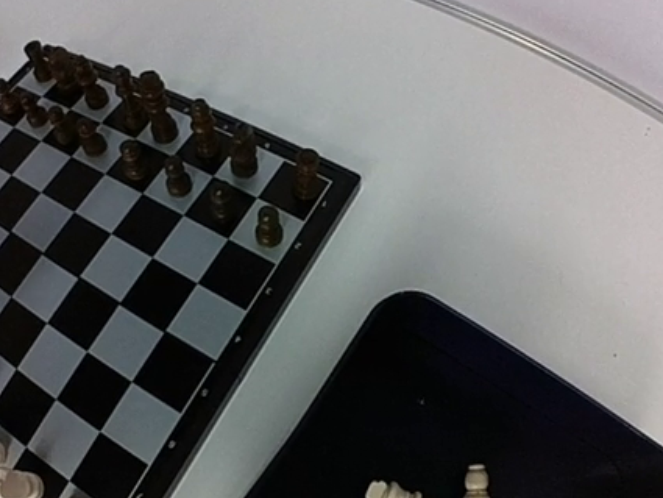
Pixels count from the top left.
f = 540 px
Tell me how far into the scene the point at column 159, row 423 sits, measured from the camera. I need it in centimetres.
25.2

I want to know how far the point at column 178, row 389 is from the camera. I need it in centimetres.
26.1

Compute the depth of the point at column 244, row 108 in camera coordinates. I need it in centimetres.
36.6

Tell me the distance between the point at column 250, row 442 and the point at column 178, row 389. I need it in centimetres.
4.7

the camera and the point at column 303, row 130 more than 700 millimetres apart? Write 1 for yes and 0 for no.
0

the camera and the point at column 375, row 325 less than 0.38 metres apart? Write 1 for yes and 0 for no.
1

